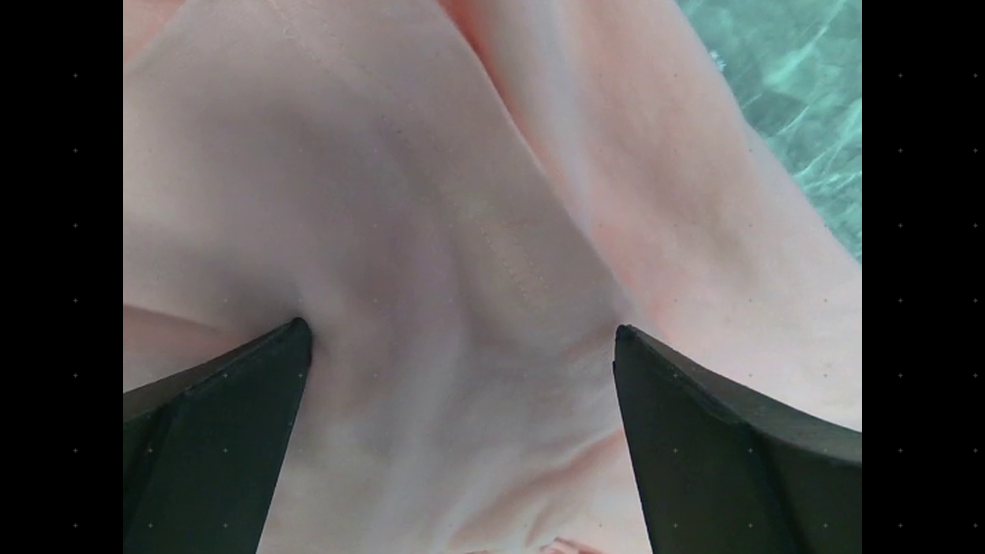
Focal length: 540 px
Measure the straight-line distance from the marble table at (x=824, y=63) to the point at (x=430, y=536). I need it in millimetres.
206mm
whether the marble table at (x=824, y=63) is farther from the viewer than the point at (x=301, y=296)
Yes
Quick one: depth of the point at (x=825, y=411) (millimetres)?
235mm
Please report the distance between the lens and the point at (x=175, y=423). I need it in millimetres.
85mm
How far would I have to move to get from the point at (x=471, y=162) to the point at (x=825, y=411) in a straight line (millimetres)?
198mm
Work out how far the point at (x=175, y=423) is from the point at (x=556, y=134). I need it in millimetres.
112mm
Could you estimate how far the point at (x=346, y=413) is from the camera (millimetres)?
157mm
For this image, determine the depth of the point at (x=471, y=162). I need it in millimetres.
142mm
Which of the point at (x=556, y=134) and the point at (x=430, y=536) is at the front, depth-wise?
The point at (x=556, y=134)
